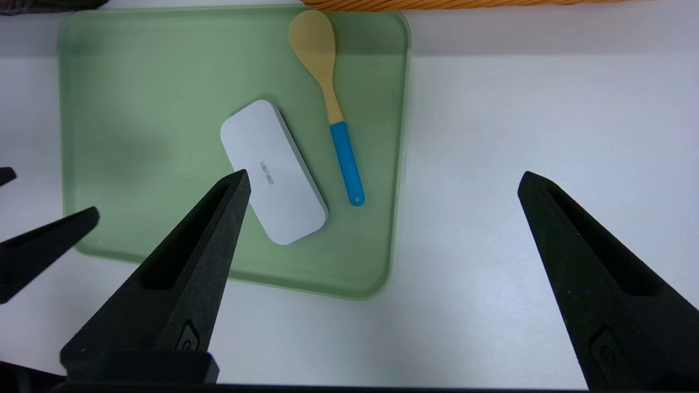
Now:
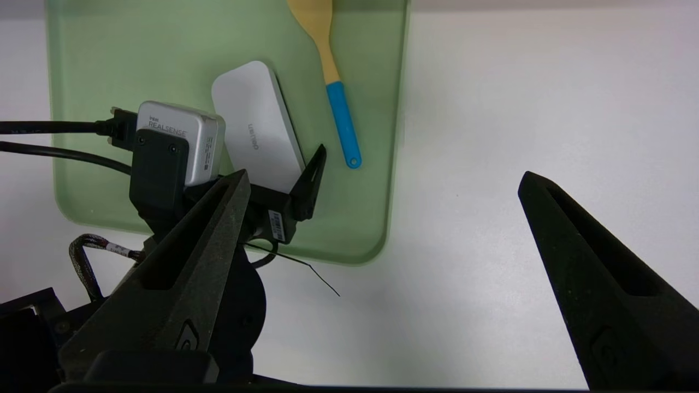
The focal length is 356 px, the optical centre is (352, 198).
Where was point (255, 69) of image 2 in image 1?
[260, 108]
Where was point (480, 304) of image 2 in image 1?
[484, 338]
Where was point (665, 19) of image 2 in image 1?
[656, 64]
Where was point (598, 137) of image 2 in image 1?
[595, 176]
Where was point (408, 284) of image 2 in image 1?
[412, 318]
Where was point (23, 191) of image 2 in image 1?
[32, 224]
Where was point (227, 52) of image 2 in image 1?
[234, 91]
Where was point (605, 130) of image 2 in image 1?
[602, 169]
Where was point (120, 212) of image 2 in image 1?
[126, 243]
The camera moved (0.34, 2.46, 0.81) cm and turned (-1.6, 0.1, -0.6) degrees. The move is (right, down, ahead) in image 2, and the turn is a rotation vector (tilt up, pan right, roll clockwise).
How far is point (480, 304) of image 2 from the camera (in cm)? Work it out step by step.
In image 1: (484, 338)
Lens distortion: small
Without the rotation = (484, 338) rotated by (1.6, -0.1, 0.6) degrees = (481, 328)
Parallax in y = 328 - 304 = 24 px
Pixels from centre = 328 - 198 = 130 px
Depth = (focal length * move down - pixels from centre * move ahead) / parallax = (356 * 2.46 - 130 * 0.81) / 24 = (875.76 - 105.3) / 24 = 770.46 / 24 = 32.1 cm
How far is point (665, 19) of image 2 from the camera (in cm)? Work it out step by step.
In image 1: (656, 64)
Lens distortion: small
Without the rotation = (656, 64) rotated by (1.6, -0.1, 0.6) degrees = (660, 56)
Parallax in y = 56 - 19 = 37 px
Pixels from centre = 56 - 198 = -142 px
Depth = (focal length * move down - pixels from centre * move ahead) / parallax = (356 * 2.46 - (-142) * 0.81) / 37 = (875.76 - (-115.02)) / 37 = 990.78 / 37 = 26.8 cm
